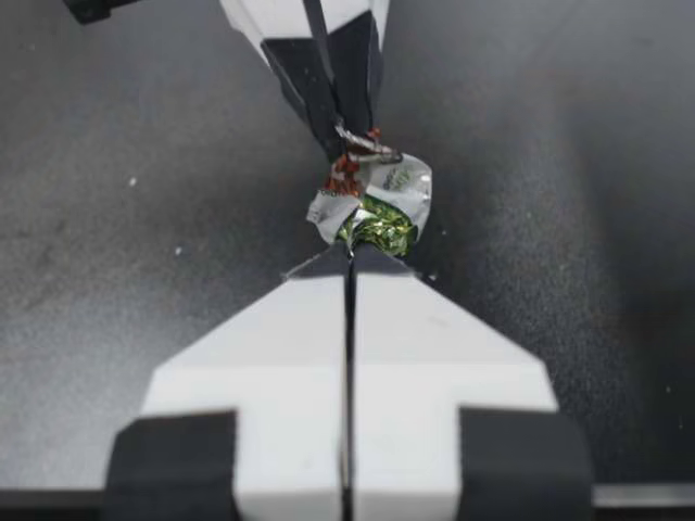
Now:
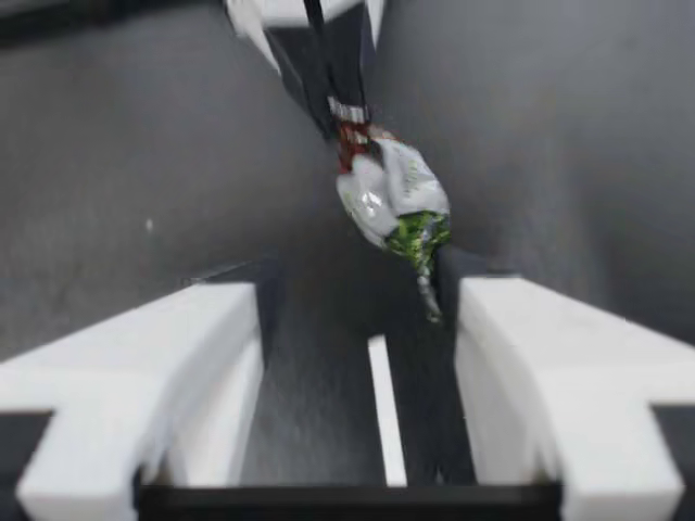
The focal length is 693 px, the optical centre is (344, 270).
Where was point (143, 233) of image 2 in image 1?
[127, 190]
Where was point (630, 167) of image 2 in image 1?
[628, 122]
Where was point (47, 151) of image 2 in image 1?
[22, 100]
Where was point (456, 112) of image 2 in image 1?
[450, 60]
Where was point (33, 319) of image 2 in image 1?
[16, 280]
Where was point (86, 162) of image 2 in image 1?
[64, 112]
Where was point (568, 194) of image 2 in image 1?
[564, 150]
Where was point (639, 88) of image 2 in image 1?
[639, 36]
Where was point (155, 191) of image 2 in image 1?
[138, 145]
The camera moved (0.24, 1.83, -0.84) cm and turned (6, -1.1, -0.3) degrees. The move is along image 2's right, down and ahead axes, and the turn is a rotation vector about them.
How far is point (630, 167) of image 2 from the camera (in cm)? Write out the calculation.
Same point in image 1: (628, 122)
Lens distortion: small
Without the rotation = (628, 122) rotated by (-6, 1.1, 0.3) degrees = (639, 197)
Parallax in y = 197 - 167 = 30 px
Pixels from centre = 197 - 270 = -73 px
Depth = (focal length * move down - pixels from centre * move ahead) / parallax = (693 * 1.83 - (-73) * (-0.84)) / 30 = (1268.19 - 61.32) / 30 = 1206.87 / 30 = 40.2 cm
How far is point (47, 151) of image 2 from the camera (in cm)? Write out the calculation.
Same point in image 1: (22, 100)
Lens distortion: small
Without the rotation = (22, 100) rotated by (-6, 1.1, 0.3) degrees = (45, 175)
Parallax in y = 175 - 151 = 24 px
Pixels from centre = 175 - 270 = -95 px
Depth = (focal length * move down - pixels from centre * move ahead) / parallax = (693 * 1.83 - (-95) * (-0.84)) / 24 = (1268.19 - 79.8) / 24 = 1188.39 / 24 = 49.5 cm
